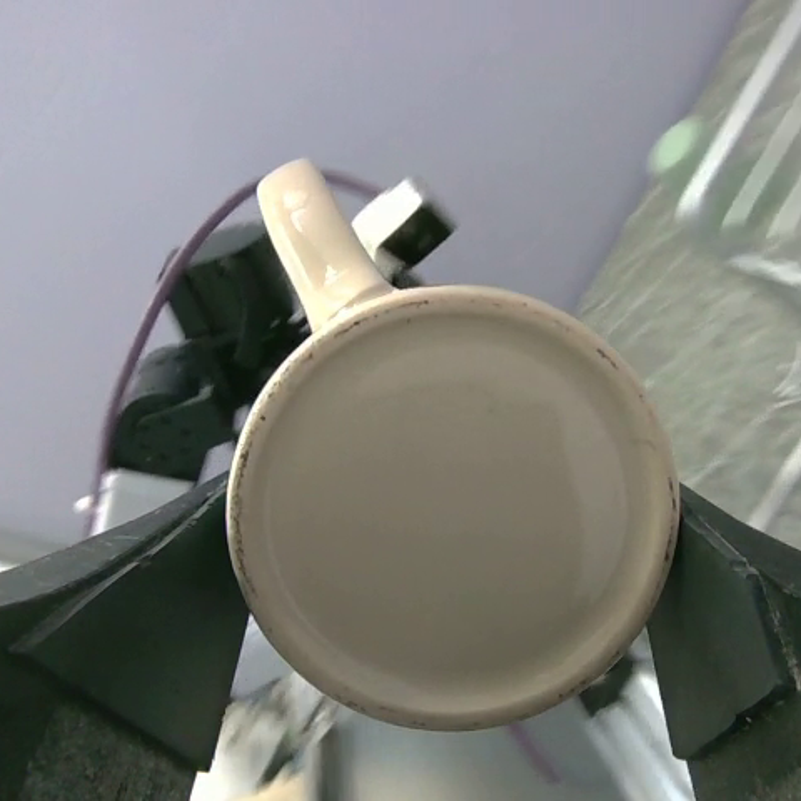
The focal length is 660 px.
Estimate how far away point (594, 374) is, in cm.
10.4
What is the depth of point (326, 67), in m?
0.664
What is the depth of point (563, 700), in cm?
10.9
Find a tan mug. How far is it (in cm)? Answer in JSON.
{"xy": [453, 483], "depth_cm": 10.5}
